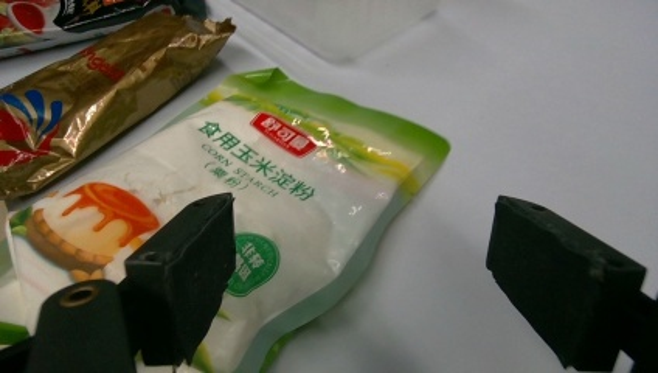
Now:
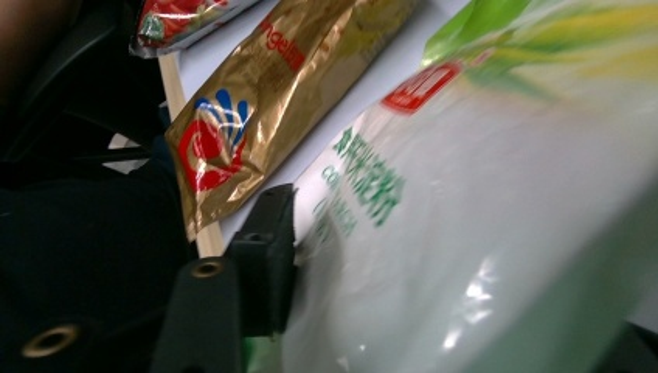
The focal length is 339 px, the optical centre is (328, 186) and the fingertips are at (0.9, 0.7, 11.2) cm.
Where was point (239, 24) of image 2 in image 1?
[51, 56]
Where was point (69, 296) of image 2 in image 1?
out of view
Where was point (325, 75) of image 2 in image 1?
[141, 88]
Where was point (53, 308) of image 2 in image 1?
out of view
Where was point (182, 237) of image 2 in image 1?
out of view
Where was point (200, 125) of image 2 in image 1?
[3, 114]
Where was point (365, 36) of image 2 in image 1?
[175, 69]
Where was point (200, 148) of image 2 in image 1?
[0, 132]
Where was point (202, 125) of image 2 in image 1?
[5, 114]
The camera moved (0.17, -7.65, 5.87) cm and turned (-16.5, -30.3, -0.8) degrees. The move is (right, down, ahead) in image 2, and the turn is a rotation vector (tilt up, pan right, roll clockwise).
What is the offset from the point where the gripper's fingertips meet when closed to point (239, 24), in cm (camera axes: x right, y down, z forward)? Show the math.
Same point in image 1: (51, 56)
Lens distortion: small
Without the rotation = (51, 56) rotated by (16.5, 30.3, 0.8) degrees = (259, -27)
Disparity in y = -27 - 24 = -51 px
Pixels from centre = -27 - 186 = -213 px
Depth = (focal length * move down - pixels from centre * move ahead) / disparity = (339 * (-7.65) - (-213) * 5.87) / (-51) = (-2593.35 - (-1250.31)) / (-51) = -1343.04 / (-51) = 26.3 cm
Right of the camera ≈ -7.0 cm
Down from the camera ≈ -12.7 cm
Offset = (right, down, depth) - fingertips = (-7.0, -12.7, 26.3) - (0.9, 0.7, 11.2) = (-7.9, -13.4, 15.1) cm
Between the fingers? no
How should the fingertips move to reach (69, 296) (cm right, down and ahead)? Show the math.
Same point in image 1: out of view, so can't triangulate
Depth ≈ 22.4 cm
Right of the camera ≈ -17.4 cm
Down from the camera ≈ 7.3 cm
Offset = (right, down, depth) - fingertips = (-17.4, 7.3, 22.4) - (0.9, 0.7, 11.2) = (-18.3, 6.6, 11.2) cm
Between the fingers? no
